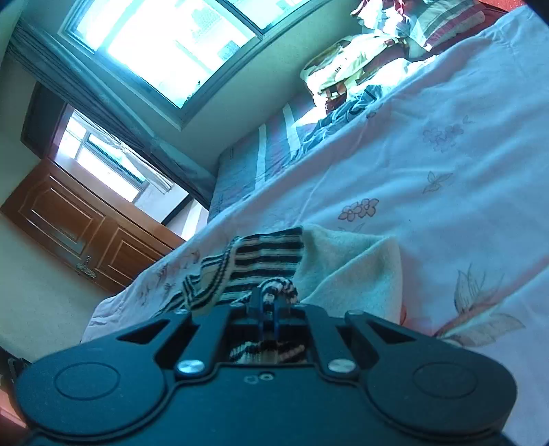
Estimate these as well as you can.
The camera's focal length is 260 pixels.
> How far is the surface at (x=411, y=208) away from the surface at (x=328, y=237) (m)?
0.073 m.
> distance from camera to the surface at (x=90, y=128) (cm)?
295.8 cm.
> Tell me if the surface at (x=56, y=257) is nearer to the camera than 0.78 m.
No.
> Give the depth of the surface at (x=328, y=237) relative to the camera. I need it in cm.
20.4 cm.
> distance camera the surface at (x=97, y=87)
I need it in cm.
126.8 cm.
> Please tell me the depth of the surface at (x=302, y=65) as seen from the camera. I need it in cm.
138.1 cm.
